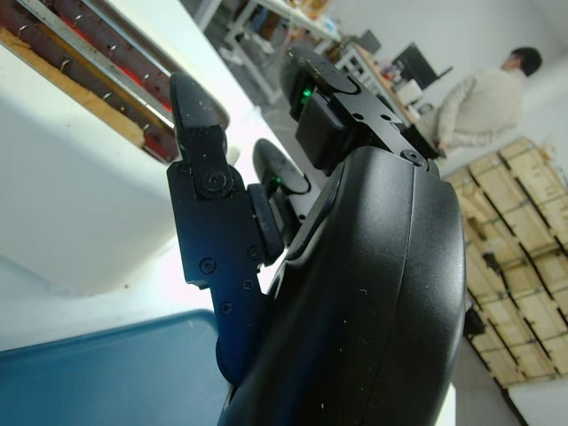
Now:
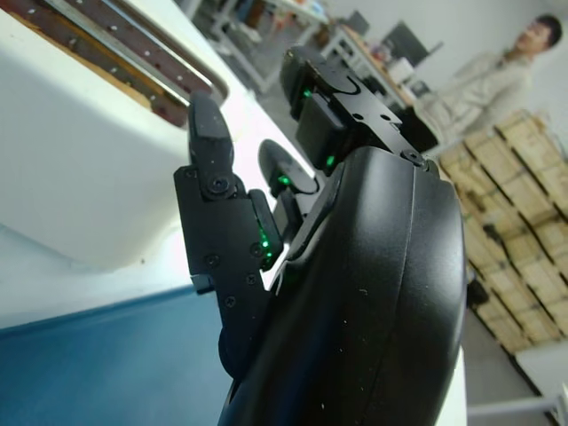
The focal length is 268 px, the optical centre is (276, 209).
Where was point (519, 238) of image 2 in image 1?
[519, 269]
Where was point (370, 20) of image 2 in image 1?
[382, 40]
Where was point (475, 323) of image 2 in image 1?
[469, 353]
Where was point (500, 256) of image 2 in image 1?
[498, 286]
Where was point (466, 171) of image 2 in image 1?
[469, 197]
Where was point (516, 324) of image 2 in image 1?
[511, 357]
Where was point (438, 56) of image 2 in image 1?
[447, 80]
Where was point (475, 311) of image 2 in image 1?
[470, 341]
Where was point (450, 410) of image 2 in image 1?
out of view
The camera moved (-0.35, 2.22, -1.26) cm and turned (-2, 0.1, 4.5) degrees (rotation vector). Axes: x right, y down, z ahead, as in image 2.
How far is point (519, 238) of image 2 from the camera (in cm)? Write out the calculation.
Same point in image 1: (519, 269)
Lens distortion: small
With the camera's turn undone = (519, 269) rotated by (2, -0.1, -4.5) degrees = (520, 240)
Disparity in y = 240 - 238 = 2 px, too small to triangulate
Estimated depth ~ 266.6 cm
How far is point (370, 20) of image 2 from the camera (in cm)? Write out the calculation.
Same point in image 1: (382, 40)
Lens distortion: small
With the camera's turn undone = (382, 40) rotated by (2, -0.1, -4.5) degrees = (370, 19)
Disparity in y = 19 - 20 = -1 px, too small to triangulate
Estimated depth ~ 340.1 cm
